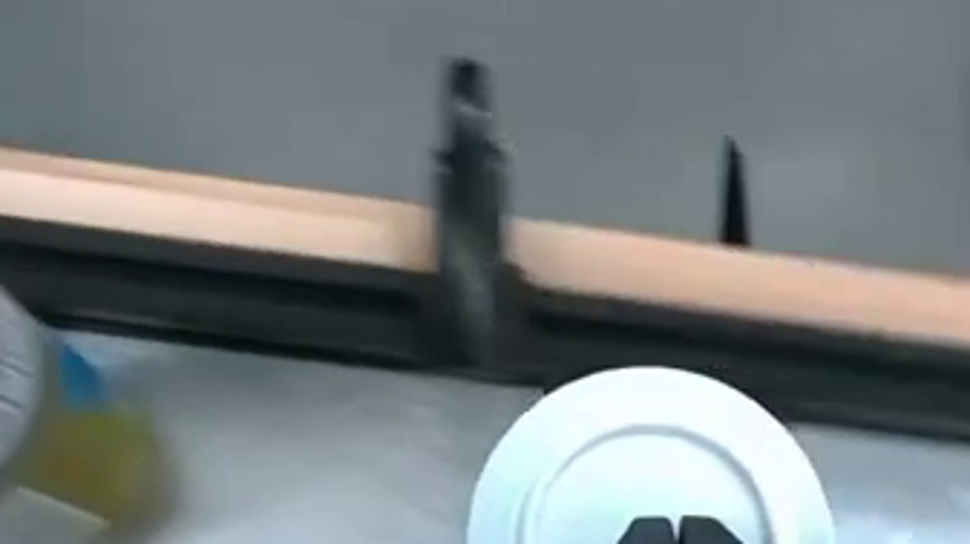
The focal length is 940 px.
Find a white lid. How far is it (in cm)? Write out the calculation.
Pixel: (643, 453)
Endpoints: (466, 539), (809, 464)
Apparent size = sqrt((809 - 466)^2 + (539 - 464)^2) = 351 px
Actual size ≈ 4.2 cm
Depth = focal length * actual size / apparent size = 940 * 4.2 / 351 = 11.2 cm
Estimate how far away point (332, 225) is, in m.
0.207
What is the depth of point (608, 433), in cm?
11.1
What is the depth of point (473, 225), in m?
0.196
